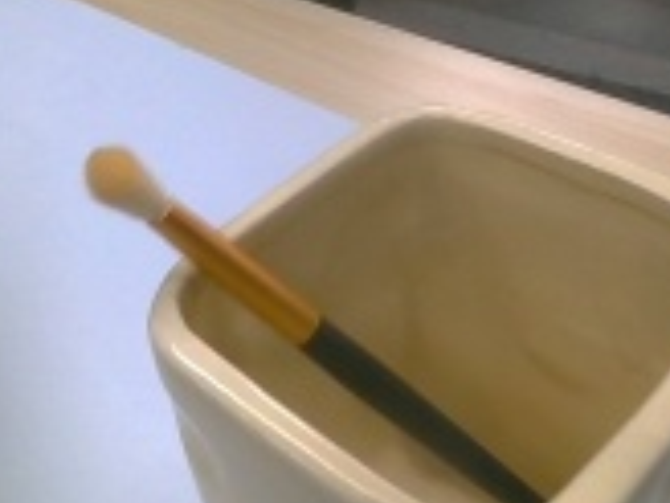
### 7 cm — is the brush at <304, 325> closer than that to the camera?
No

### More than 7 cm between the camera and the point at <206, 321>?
Yes

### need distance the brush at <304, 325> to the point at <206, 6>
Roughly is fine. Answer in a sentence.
The brush at <304, 325> and the point at <206, 6> are 40 cm apart.

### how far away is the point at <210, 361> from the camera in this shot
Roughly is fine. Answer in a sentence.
The camera sees the point at <210, 361> at a depth of 14 cm.

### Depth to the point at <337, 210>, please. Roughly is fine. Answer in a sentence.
Relative to the camera, the point at <337, 210> sits at a depth of 18 cm.

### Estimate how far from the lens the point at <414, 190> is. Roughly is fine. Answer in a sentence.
The distance between the lens and the point at <414, 190> is 19 cm.

